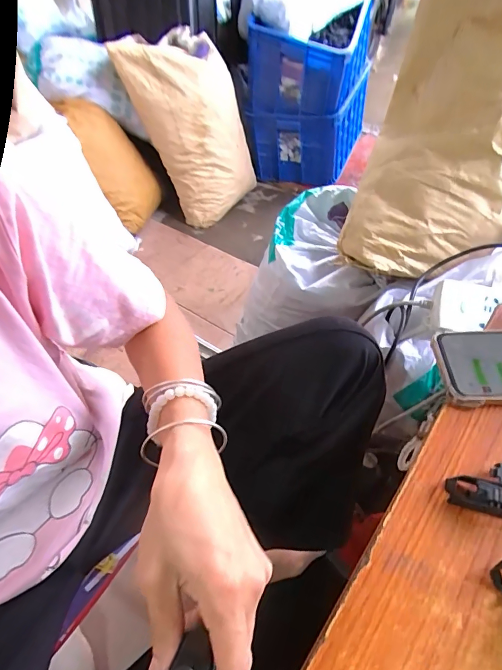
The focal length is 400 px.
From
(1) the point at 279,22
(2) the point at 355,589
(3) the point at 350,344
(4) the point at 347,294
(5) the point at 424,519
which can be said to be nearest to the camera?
(2) the point at 355,589

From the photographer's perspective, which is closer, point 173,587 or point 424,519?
point 173,587

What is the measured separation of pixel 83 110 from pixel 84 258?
139.3 cm

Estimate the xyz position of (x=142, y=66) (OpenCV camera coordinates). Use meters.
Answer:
(-0.357, -0.885, 1.314)

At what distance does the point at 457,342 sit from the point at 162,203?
4.768 feet

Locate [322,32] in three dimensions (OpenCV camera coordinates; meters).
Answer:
(0.248, -1.046, 1.379)

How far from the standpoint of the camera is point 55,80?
138.5cm

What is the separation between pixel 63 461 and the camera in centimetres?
32.0

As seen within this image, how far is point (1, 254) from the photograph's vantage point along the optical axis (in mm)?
222

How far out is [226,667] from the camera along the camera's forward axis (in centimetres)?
19.3

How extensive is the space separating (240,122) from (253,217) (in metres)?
0.364

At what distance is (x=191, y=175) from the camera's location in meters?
1.486

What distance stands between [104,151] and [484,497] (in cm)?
158.1

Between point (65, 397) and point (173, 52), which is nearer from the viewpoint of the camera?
point (65, 397)

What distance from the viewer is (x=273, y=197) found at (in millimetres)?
1717

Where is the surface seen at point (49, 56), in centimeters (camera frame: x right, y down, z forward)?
(-71.9, -99.3, 142.2)

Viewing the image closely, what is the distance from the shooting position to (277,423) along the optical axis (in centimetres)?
36.9

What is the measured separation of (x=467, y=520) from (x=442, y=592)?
5.7 cm

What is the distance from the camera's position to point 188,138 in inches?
55.80

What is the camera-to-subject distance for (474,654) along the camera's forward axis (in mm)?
246

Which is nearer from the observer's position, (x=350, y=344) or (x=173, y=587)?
(x=173, y=587)

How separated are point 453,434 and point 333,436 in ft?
0.334

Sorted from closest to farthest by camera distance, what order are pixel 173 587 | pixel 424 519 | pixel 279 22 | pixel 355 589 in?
pixel 173 587, pixel 355 589, pixel 424 519, pixel 279 22
